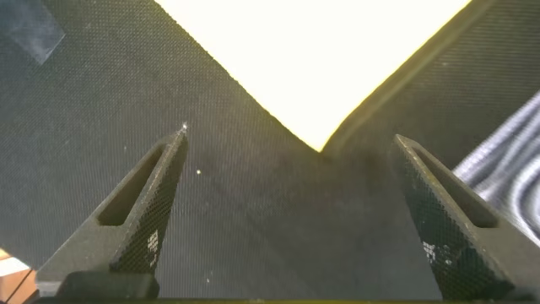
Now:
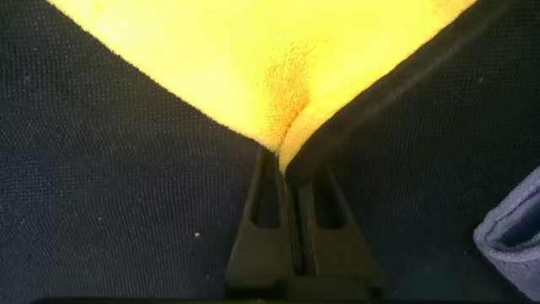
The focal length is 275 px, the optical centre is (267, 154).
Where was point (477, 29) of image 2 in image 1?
[457, 30]
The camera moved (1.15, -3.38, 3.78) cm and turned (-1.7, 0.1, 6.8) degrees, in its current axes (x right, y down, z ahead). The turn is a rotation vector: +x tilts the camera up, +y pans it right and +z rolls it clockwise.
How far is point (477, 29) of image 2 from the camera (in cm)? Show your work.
Same point in image 1: (457, 30)
Lens distortion: small
Without the rotation = (457, 30) rotated by (1.7, -0.1, -6.8) degrees = (442, -2)
Shift in x = 442 - 477 = -35 px
Pixels from centre = 442 - 267 = 175 px
Depth = (focal length * move right - pixels from centre * move ahead) / shift = (275 * 1.15 - 175 * 3.78) / (-35) = (316.25 - 661.5) / (-35) = -345.25 / (-35) = 9.9 cm
